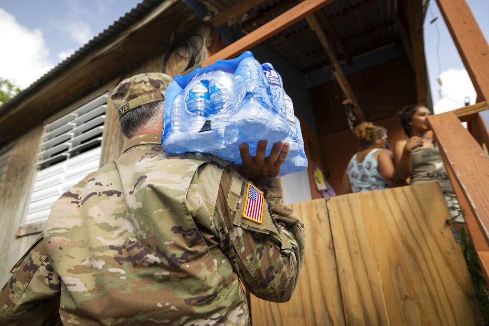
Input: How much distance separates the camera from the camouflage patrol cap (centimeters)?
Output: 96.9 cm
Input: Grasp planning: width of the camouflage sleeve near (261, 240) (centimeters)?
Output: 19.7 cm
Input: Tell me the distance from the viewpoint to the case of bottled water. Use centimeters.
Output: 82.1 cm
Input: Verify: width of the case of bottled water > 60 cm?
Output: no
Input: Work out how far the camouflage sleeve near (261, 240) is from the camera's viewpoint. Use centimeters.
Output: 75.8 cm
